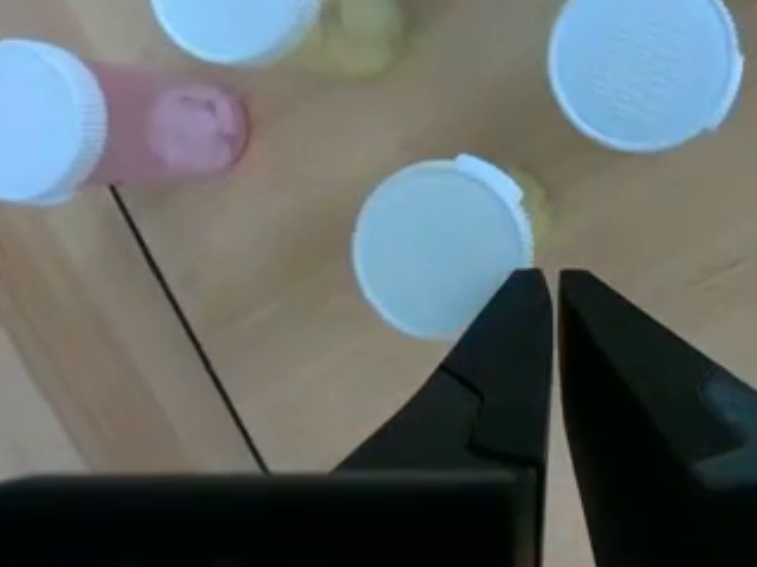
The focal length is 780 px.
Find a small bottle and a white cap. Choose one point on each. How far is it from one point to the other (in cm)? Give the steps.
Small bottle: at (60, 124), depth ≈ 12.6 cm
White cap: at (646, 62), depth ≈ 10.9 cm
Offset in the image plane ≈ 9.3 cm
Depth offset = 12.6 - 10.9 = 1.7 cm
Total distance = √(offset in the image plane² + depth offset²) = √(9.3² + 1.7²) = 9.5 cm
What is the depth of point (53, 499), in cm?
3.4
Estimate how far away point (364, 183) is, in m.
0.179
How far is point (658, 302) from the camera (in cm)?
16.9
